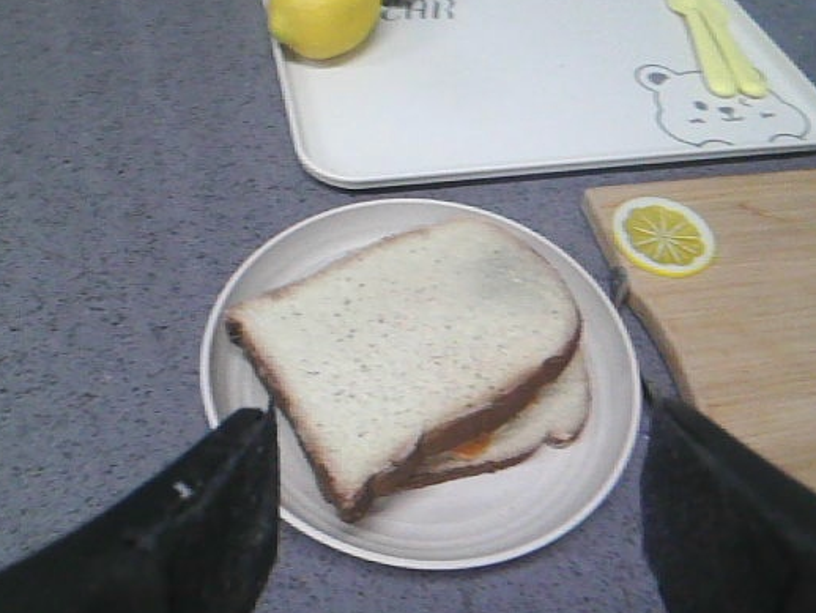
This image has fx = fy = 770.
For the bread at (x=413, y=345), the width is 0.139 m.
